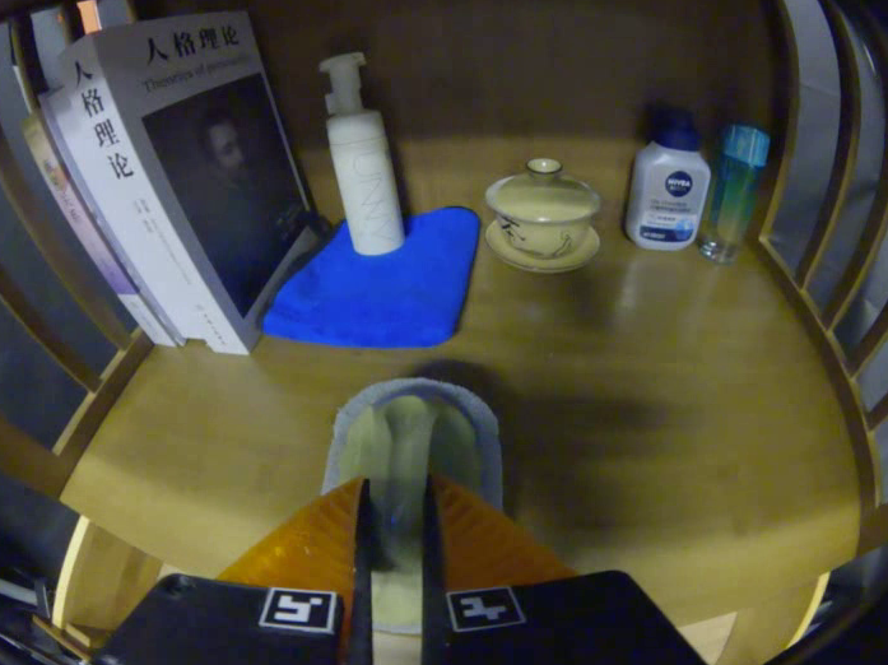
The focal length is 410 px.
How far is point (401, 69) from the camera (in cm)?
23.8
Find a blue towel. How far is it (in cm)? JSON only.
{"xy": [359, 301], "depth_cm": 25.7}
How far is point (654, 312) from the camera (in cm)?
22.7
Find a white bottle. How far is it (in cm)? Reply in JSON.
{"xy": [672, 167], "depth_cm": 21.3}
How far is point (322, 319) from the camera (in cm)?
25.3
